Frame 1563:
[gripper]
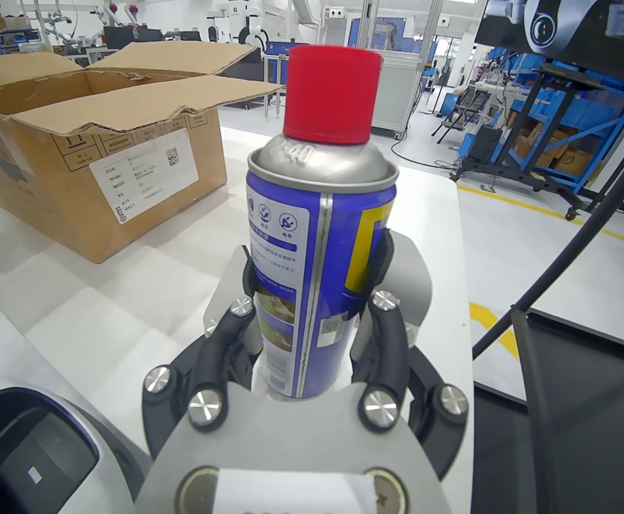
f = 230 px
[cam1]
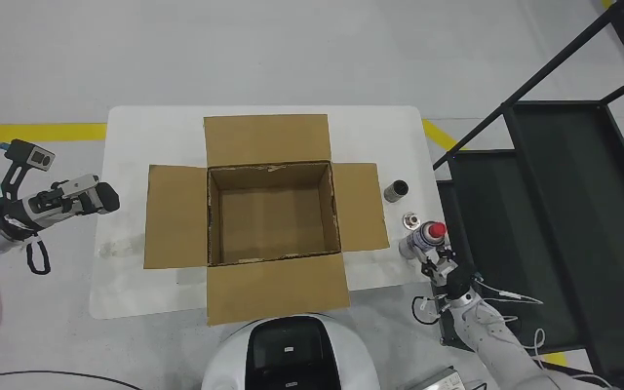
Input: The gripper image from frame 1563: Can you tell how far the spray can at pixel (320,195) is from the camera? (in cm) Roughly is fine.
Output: ~8 centimetres
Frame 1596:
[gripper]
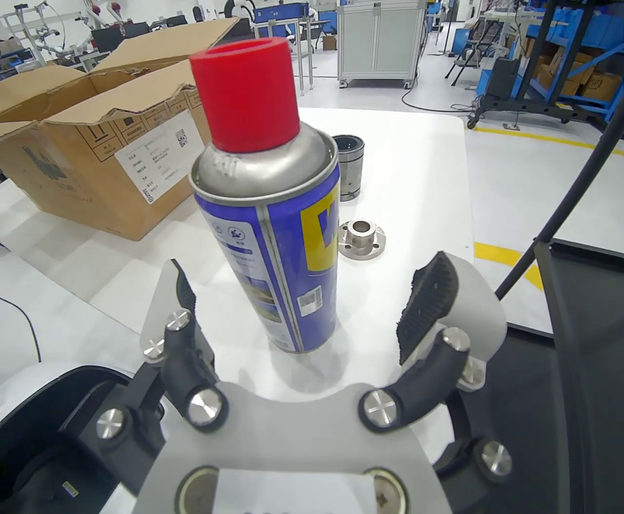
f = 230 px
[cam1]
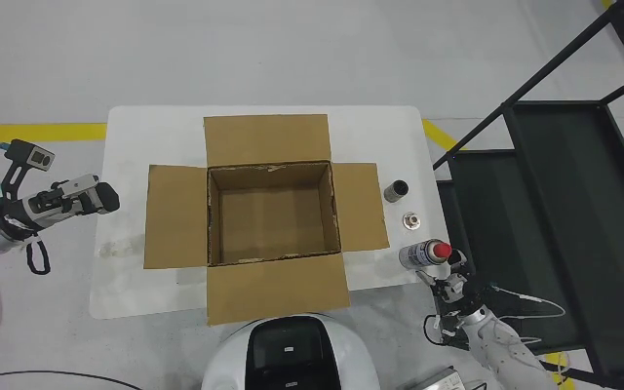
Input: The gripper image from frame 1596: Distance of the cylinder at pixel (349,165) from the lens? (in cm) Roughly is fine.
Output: ~28 centimetres
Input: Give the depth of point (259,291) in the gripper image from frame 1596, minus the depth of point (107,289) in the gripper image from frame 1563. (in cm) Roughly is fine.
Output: -11 centimetres
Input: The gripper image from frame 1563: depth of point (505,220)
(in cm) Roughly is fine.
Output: ~170 centimetres
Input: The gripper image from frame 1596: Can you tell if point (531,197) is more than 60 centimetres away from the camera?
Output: yes
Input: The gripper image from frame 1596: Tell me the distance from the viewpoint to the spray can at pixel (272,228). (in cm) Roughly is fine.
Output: ~9 centimetres
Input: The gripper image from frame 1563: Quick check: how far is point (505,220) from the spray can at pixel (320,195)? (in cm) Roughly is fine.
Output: ~224 centimetres
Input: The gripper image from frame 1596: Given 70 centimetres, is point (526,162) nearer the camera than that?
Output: no
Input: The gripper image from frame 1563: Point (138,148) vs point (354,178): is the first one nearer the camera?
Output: no
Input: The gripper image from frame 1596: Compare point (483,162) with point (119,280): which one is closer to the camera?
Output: point (119,280)
